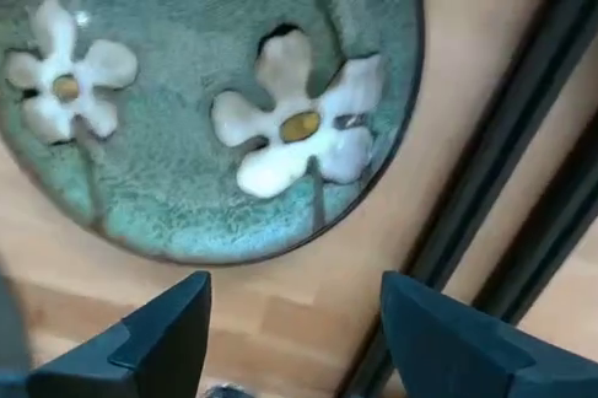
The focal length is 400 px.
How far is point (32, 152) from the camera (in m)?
0.224
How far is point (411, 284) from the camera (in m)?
0.094
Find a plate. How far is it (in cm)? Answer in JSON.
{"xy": [192, 123], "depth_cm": 21.8}
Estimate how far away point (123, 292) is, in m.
0.270
